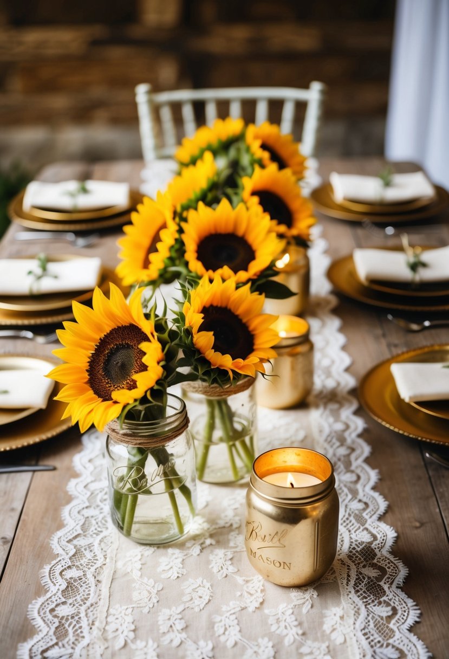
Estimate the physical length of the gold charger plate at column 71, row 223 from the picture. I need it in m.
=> Around 0.261 m.
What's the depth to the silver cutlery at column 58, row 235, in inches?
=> Around 91.2 in.
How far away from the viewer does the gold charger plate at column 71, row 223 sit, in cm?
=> Around 233.6 cm.
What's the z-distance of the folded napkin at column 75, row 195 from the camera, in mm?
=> Around 2354 mm.
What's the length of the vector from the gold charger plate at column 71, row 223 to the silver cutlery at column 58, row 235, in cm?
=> Around 4.3 cm.
